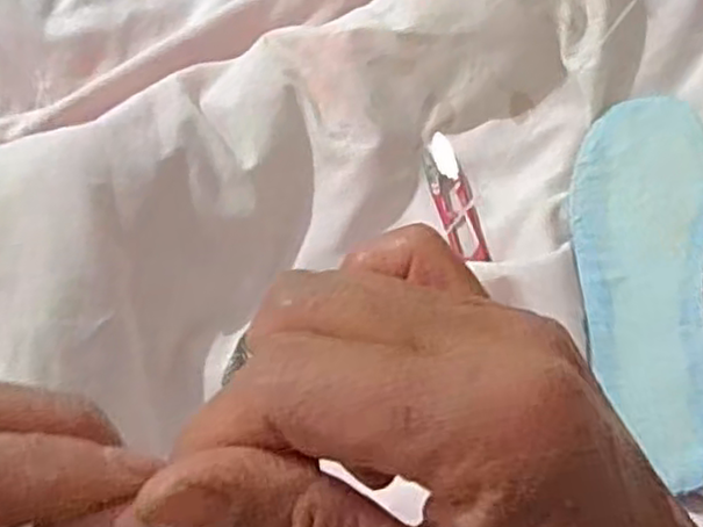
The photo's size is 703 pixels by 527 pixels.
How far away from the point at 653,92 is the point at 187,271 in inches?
12.54

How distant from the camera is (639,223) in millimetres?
468

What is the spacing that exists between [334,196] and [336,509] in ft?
1.293

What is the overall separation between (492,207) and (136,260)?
8.76 inches

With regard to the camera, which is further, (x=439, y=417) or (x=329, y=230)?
(x=329, y=230)

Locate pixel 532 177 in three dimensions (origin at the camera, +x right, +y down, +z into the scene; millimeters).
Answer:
(115, -56, 506)

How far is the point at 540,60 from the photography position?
1.719ft

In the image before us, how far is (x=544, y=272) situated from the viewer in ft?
1.459

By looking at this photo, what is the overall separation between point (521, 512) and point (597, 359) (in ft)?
1.065

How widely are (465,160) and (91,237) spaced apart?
244mm

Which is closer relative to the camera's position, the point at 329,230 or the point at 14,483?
the point at 14,483

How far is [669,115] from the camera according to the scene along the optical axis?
493 millimetres

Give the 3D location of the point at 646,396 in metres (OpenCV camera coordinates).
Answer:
(0.154, 0.069, 0.424)

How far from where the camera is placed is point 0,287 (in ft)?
1.427

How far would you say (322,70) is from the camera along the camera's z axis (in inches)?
20.93

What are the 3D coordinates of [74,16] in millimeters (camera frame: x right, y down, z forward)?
(-225, -201, 625)

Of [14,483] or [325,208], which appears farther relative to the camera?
[325,208]

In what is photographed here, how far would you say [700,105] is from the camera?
49.8 cm

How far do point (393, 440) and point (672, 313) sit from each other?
0.351 metres

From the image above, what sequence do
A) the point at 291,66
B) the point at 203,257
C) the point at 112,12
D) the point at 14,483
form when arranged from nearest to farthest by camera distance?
the point at 14,483 < the point at 203,257 < the point at 291,66 < the point at 112,12

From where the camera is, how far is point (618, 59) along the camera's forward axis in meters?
0.512

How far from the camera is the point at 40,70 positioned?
2.028ft

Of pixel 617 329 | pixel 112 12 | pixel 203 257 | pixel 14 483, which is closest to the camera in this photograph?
pixel 14 483
